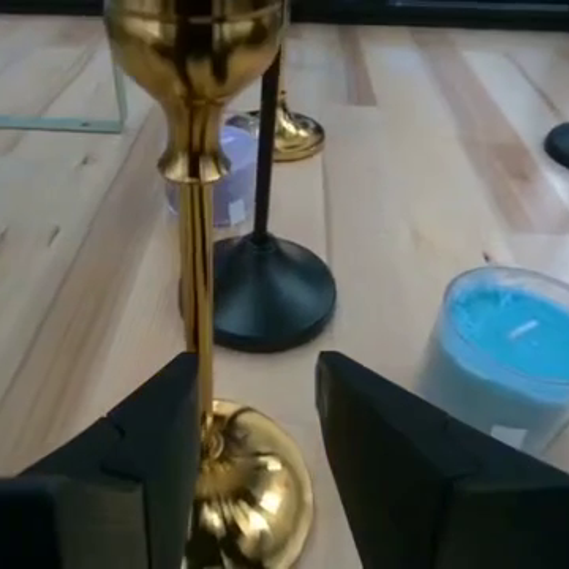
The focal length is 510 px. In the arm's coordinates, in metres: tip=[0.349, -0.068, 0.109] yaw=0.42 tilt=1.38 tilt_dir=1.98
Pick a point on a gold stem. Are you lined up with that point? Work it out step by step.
Gold stem: pixel (196, 192)
Spot straight below the gripper: (241, 547)
Error right in the image ≈ -0.015 m
Error up in the image ≈ -0.001 m
Image right, in the arm's axes = (cos(yaw), sin(yaw)) = (cos(0.42), sin(0.42)) = (0.913, 0.408)
Image up, in the arm's axes = (-sin(yaw), cos(yaw)) = (-0.408, 0.913)
Move = error right × image right + error up × image up = -0.015 × (0.913, 0.408) + (-0.001) × (-0.408, 0.913) = (-0.013, -0.007) m
Goal = tip + move = (0.349, -0.068) + (-0.013, -0.007) = (0.336, -0.075) m
Length of the move = √((-0.013)² + (-0.007)²) = 0.015 m
Lined up (within 0.02 m)? 0.015 < 0.02, so yes
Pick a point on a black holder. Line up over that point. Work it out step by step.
Black holder: pixel (277, 293)
Spot straight below the gripper: (241, 547)
Error right in the image ≈ 0.018 m
Error up in the image ≈ 0.098 m
Image right, in the arm's axes = (cos(yaw), sin(yaw)) = (cos(0.42), sin(0.42)) = (0.913, 0.408)
Image up, in the arm's axes = (-sin(yaw), cos(yaw)) = (-0.408, 0.913)
Move = error right × image right + error up × image up = 0.018 × (0.913, 0.408) + 0.098 × (-0.408, 0.913) = (-0.024, 0.097) m
Goal = tip + move = (0.349, -0.068) + (-0.024, 0.097) = (0.325, 0.029) m
Length of the move = √((-0.024)² + 0.097²) = 0.100 m
Lined up before the move (within 0.02 m)? 0.100 ≥ 0.02, so no
